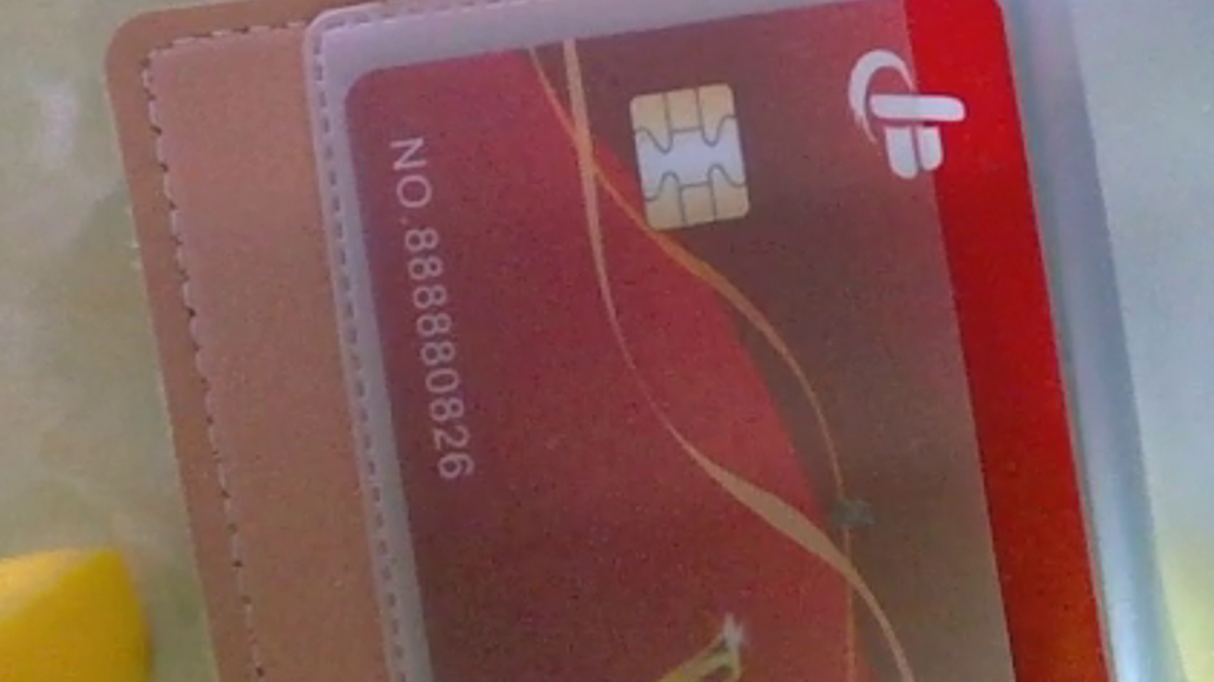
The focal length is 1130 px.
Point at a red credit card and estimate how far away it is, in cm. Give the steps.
Pixel: (712, 401)
Endpoints: (378, 521), (1065, 425)
Size in the image = √((1065 - 378)² + (521 - 425)²) = 694 px
Physical size ≈ 5.7 cm
Depth = focal length × physical size / size in the image = 1130 × 5.7 / 694 = 9.3 cm
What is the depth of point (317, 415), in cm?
9.1
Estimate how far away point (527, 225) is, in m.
0.09
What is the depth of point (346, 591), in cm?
9.0
